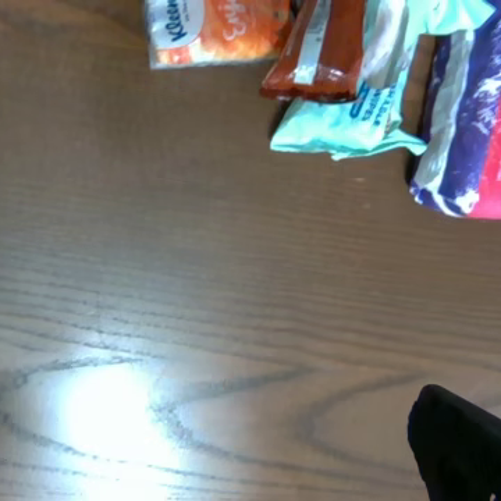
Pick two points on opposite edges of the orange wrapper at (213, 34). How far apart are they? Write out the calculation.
Actual size ≈ 7.0 cm
Edges: (149, 34), (287, 34)
Apparent size = 287 - 149 = 138 px
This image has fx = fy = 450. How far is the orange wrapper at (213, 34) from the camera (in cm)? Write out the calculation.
Distance from the camera = focal length · actual size / apparent size = 450 · 7.0 / 138 = 22.8 cm
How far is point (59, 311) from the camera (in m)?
0.272
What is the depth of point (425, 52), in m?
0.271
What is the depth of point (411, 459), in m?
0.330
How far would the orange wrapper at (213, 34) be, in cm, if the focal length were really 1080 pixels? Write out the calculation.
Distance from the camera = focal length · actual size / apparent size = 1080 · 7.0 / 138 = 54.8 cm
